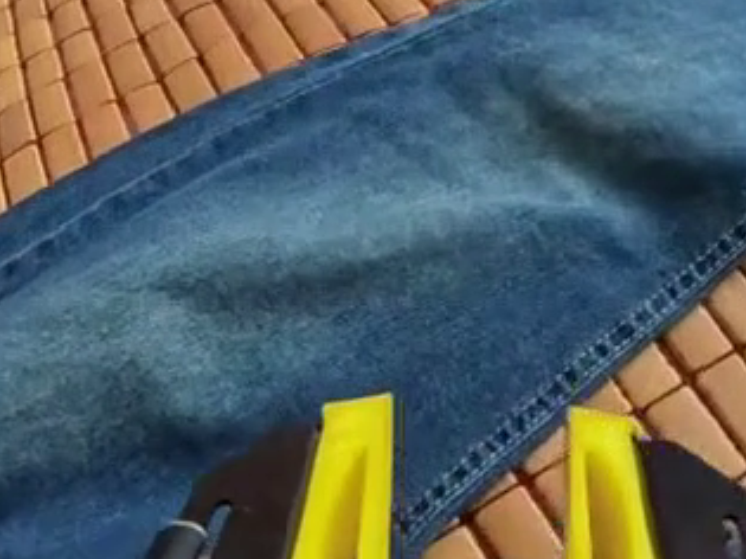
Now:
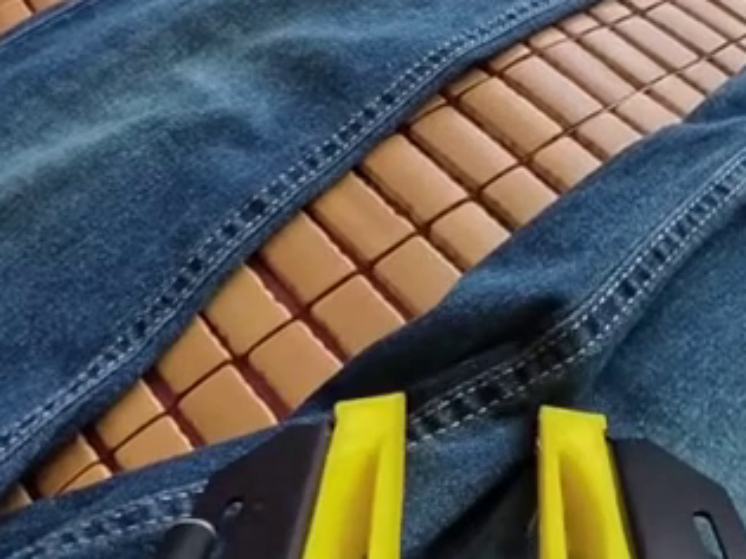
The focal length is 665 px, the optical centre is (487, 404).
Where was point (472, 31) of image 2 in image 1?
out of view
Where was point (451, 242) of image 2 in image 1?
out of view
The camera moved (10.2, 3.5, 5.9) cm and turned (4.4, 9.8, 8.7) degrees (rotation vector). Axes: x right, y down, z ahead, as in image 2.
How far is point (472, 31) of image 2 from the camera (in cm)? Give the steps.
Match in image 1: out of view, so can't triangulate
Depth by eye ≈ 28.3 cm
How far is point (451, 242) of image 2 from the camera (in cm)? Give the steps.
Match in image 1: out of view, so can't triangulate
Depth by eye ≈ 24.6 cm
